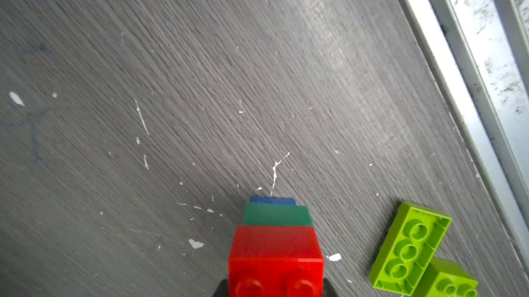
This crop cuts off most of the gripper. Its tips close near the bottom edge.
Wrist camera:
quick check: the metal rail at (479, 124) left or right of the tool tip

Pretty sure it's right.

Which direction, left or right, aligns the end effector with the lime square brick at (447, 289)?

For the lime square brick at (447, 289), it's right.

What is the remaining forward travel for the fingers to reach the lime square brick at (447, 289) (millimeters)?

40 mm ahead.

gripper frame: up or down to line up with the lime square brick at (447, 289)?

You'd move down.

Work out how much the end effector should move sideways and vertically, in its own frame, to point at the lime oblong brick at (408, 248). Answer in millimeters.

It's 102 mm right and 34 mm down.

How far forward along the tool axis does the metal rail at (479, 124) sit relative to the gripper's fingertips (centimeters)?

Roughly 7.9 cm ahead of the tips.

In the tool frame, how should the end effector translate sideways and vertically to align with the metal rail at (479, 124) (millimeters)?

Move 138 mm right and 48 mm up.

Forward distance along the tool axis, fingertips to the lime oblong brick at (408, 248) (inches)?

2.2 in from the fingertips.

